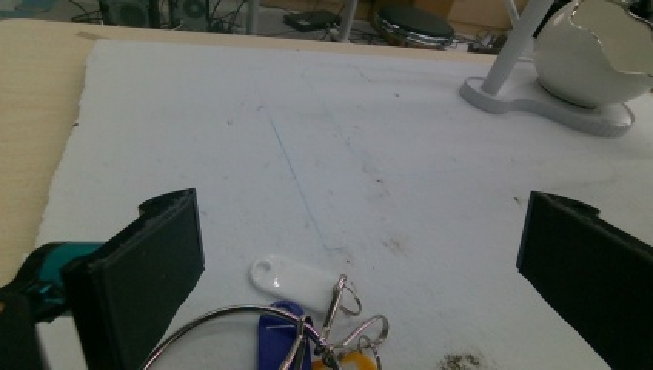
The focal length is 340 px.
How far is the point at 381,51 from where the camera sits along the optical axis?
468 mm

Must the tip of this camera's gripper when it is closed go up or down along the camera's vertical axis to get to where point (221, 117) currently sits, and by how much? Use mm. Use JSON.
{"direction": "up", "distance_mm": 59}

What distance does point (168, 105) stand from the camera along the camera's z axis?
256mm

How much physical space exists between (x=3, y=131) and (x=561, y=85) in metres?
0.531

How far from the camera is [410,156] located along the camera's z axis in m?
0.276

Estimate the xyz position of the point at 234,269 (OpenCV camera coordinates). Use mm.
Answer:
(-47, 43, 171)

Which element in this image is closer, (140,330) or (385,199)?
(140,330)

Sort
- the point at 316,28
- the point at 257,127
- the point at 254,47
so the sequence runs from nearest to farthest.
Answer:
the point at 257,127
the point at 254,47
the point at 316,28

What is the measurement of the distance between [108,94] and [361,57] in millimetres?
268

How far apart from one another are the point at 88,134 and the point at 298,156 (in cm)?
13.8

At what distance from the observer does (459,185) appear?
0.262 metres

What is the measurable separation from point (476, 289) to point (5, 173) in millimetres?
289

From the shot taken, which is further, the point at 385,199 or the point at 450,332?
the point at 385,199

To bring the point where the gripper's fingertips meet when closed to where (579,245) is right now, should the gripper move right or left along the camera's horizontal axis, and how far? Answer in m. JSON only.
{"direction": "right", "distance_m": 0.045}

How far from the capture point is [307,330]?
14.4cm

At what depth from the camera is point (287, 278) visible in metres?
0.173

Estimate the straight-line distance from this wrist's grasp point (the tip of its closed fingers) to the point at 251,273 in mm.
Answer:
83

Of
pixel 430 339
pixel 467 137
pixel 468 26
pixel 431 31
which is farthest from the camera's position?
pixel 468 26

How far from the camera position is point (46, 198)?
17.9 centimetres

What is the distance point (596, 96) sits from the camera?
0.379 meters

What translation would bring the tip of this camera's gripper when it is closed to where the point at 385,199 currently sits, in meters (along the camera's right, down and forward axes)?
(0.031, 0.003, 0.119)

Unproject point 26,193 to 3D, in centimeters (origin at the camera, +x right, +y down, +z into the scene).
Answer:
(-17.4, 0.5, 19.3)

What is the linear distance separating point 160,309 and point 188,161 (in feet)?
0.541

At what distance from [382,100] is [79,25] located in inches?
13.05

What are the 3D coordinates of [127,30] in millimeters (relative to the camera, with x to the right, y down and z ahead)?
(-220, -171, 365)

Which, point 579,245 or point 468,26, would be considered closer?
point 579,245

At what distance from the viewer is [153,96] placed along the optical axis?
26.1cm
